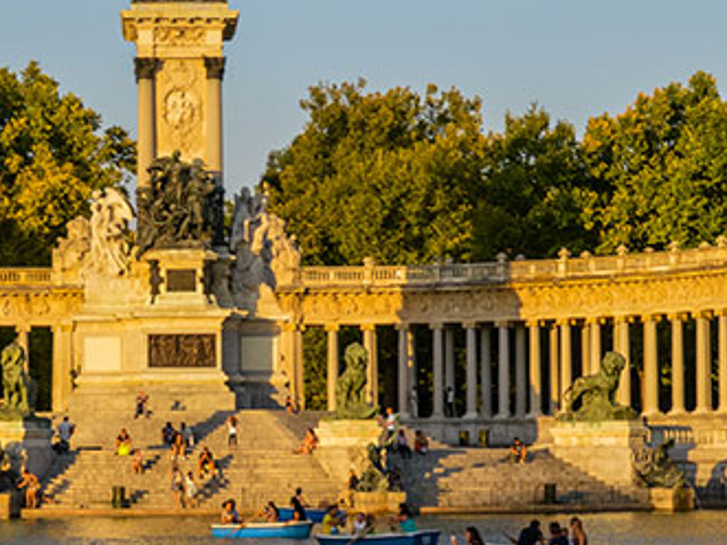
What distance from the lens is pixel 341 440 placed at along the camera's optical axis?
6176cm

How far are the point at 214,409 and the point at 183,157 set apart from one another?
36.0 ft

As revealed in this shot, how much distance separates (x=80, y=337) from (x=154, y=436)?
10.2 m

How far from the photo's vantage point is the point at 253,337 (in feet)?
254

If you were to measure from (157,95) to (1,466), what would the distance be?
2354 centimetres

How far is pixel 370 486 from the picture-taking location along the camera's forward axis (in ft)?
192

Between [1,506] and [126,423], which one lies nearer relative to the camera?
[1,506]

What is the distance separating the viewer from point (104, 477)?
61688 mm

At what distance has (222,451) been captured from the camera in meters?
63.8

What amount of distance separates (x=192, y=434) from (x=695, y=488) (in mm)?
15260

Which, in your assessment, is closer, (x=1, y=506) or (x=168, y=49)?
(x=1, y=506)

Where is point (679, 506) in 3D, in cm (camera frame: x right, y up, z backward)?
(888, -659, -6228)

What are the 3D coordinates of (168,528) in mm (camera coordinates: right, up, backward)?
(-4726, -6197, -52497)

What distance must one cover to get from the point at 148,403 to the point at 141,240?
6.46 metres

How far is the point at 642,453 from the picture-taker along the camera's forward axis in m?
64.5

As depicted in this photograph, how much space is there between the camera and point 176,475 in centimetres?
6048

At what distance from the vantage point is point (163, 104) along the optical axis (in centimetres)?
7878

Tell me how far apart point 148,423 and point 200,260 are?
8.23 meters

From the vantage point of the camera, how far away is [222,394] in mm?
72869

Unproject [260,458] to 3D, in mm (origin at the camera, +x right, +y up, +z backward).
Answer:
(-2980, -5358, -62792)
